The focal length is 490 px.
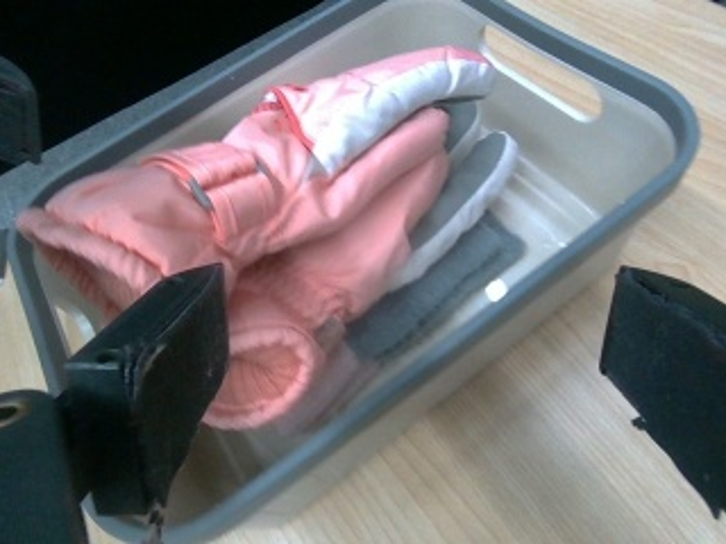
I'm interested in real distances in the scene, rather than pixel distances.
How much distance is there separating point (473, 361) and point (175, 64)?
117.9cm

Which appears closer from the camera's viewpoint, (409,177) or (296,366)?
(296,366)

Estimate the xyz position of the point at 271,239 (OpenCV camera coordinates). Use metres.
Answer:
(-0.031, -0.011, 0.170)

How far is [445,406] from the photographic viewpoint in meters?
0.240

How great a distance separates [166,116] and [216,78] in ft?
0.110

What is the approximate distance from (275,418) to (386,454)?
0.078 m

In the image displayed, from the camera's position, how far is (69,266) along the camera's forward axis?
14.5 centimetres

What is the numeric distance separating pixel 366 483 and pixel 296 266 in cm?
10.9

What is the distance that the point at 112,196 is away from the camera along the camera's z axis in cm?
14.0

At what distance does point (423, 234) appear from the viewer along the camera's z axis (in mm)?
235

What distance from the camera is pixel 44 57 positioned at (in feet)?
3.294

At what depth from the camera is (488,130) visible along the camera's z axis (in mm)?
314

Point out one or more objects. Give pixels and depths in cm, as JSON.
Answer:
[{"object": "grey bin", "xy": [670, 125], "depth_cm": 20.0}]

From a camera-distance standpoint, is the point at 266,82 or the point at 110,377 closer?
the point at 110,377

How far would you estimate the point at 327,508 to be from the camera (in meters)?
0.227

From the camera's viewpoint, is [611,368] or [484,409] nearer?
[611,368]

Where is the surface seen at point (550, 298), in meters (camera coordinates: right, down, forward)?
(0.081, 0.011, 0.213)

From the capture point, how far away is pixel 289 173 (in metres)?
0.172
